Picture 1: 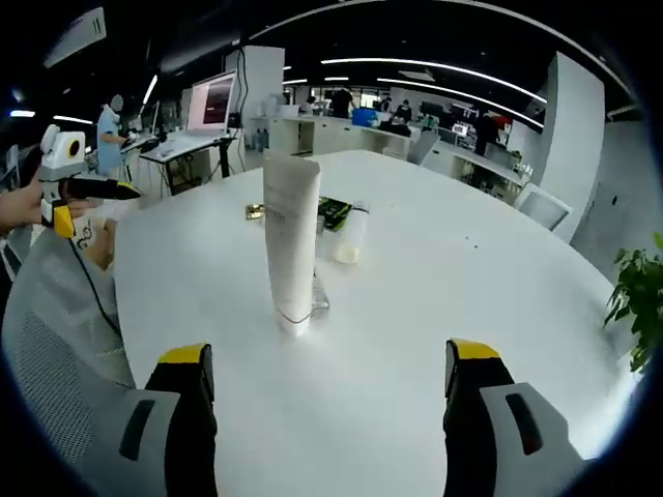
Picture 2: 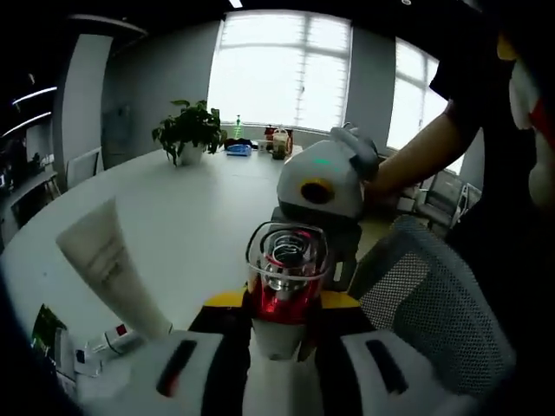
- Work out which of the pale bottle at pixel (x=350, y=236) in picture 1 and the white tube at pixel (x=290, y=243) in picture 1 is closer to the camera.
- The white tube is nearer the lens.
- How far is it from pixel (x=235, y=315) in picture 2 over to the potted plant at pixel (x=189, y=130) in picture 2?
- I get 83.7 cm.
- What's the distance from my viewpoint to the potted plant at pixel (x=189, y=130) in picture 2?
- Looks like 69.9 cm.
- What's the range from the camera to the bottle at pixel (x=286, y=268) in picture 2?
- It's roughly 8.5 cm from the lens.
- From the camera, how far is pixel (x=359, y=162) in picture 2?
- It's about 13.1 cm away.
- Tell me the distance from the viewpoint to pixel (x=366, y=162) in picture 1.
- It's roughly 88.3 cm from the lens.
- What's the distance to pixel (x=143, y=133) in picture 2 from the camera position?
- Roughly 210.9 cm from the viewpoint.
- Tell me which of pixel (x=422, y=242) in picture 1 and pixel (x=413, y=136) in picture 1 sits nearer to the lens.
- Pixel (x=422, y=242) in picture 1, it seems.
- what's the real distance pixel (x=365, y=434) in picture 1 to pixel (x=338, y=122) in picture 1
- About 311.1 cm.
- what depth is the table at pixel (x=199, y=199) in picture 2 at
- Looks like 50.4 cm.
